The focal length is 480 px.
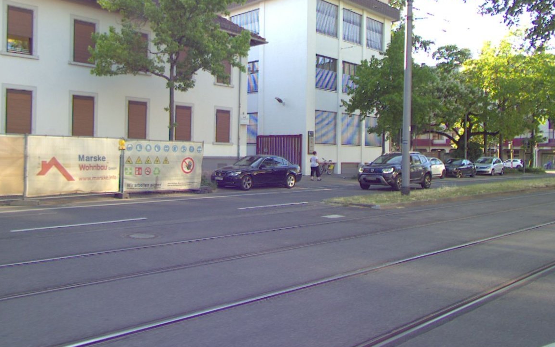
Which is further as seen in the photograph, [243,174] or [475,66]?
[475,66]

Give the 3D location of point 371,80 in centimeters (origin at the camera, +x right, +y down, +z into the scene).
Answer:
(582, -562, 3063)

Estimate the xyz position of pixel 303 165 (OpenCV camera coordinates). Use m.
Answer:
(1.64, -0.53, 32.49)

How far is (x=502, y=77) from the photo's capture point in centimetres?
4507

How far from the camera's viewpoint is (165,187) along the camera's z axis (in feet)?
57.4

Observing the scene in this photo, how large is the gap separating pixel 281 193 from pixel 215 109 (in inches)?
441

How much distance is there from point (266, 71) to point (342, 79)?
586 centimetres

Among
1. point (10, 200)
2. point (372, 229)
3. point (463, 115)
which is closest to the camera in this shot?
point (372, 229)

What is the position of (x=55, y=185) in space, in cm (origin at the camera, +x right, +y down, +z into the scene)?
(-674, 37, 1374)

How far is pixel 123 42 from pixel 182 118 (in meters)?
6.96

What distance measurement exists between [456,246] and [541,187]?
17.0 meters

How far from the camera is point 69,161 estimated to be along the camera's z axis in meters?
14.0

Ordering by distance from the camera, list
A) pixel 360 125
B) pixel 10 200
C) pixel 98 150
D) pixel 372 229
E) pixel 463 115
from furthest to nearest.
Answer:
pixel 463 115 → pixel 360 125 → pixel 98 150 → pixel 10 200 → pixel 372 229

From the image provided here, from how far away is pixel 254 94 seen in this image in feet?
116

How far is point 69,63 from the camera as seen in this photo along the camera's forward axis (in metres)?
19.8

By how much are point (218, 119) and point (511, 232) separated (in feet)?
62.4

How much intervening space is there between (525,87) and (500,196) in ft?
122

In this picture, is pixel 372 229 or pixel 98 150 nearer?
pixel 372 229

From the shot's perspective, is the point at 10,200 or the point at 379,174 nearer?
the point at 10,200

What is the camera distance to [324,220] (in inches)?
420

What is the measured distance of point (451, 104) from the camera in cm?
4606

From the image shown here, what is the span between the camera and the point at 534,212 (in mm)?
13099

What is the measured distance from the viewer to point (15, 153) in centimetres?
1274
